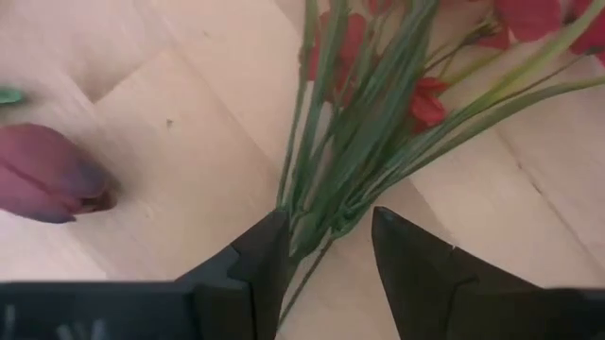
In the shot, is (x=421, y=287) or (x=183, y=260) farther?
(x=183, y=260)

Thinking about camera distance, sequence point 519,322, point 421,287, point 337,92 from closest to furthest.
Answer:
point 519,322 → point 421,287 → point 337,92

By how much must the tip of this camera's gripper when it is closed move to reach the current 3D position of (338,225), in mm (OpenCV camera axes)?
(5, 6, 24)

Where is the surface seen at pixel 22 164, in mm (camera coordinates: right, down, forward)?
(-96, -1, 105)

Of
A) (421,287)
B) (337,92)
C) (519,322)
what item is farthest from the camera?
(337,92)

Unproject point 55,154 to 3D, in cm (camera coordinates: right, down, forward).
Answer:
(-9.0, -0.5, 11.2)

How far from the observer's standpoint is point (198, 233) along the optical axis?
139 millimetres

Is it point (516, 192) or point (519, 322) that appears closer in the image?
point (519, 322)

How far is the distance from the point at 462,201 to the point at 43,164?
167mm

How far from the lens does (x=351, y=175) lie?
12.6 cm

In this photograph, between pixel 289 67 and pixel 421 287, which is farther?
pixel 289 67

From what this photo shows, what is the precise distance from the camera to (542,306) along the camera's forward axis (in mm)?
39

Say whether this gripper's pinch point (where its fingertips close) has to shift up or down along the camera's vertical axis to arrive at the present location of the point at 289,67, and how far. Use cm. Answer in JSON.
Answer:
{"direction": "up", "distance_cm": 6.3}

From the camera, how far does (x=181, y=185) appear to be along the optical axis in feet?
0.452

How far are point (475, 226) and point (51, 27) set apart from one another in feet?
0.686

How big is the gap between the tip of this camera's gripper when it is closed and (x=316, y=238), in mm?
27

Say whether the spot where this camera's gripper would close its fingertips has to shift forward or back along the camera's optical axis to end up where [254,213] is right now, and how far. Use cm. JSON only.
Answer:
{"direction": "forward", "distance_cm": 2.9}

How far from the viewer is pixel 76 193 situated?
0.111 metres

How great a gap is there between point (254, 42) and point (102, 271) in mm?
125

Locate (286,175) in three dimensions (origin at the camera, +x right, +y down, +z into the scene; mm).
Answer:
(-7, 3, 136)

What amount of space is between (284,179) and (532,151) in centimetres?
11.2

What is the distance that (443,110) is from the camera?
5.13 inches

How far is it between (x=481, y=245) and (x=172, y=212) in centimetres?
14.1

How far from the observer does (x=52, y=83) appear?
13.6 centimetres

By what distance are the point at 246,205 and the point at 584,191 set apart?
0.500ft

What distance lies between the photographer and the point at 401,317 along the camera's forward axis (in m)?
0.078

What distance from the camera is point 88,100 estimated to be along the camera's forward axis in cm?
13.6
